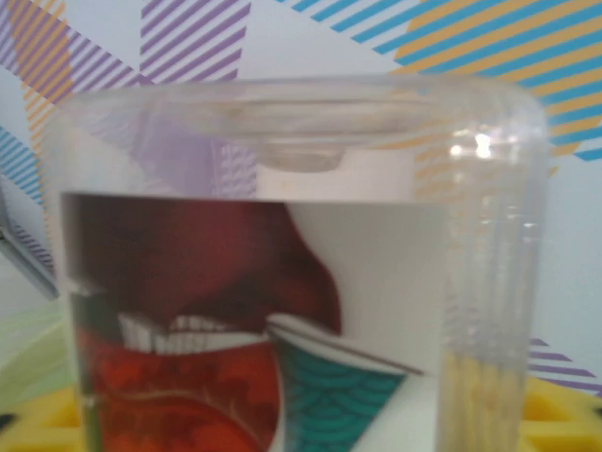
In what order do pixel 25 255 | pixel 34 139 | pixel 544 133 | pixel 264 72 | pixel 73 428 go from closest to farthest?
pixel 73 428
pixel 544 133
pixel 264 72
pixel 34 139
pixel 25 255

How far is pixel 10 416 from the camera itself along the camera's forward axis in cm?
6.2

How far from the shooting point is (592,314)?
18.6 cm

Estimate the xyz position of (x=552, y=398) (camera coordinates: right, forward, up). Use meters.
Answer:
(0.043, 0.066, -0.030)

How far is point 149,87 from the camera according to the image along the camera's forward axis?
282 mm

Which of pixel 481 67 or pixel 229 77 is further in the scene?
pixel 229 77

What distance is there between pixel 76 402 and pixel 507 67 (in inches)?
7.27

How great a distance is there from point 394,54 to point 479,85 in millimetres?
42

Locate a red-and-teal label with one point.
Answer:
[281, 284]

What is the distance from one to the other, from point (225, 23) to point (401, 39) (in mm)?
108

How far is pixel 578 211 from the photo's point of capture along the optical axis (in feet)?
0.558

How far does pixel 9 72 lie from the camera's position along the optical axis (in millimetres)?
383

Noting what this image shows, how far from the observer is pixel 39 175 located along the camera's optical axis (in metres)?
0.451

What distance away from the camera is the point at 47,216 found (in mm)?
488

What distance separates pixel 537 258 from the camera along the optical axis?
0.187 metres

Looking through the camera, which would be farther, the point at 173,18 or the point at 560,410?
the point at 173,18

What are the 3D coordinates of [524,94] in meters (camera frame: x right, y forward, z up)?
(0.094, 0.161, 0.055)

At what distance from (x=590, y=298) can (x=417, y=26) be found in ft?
0.496
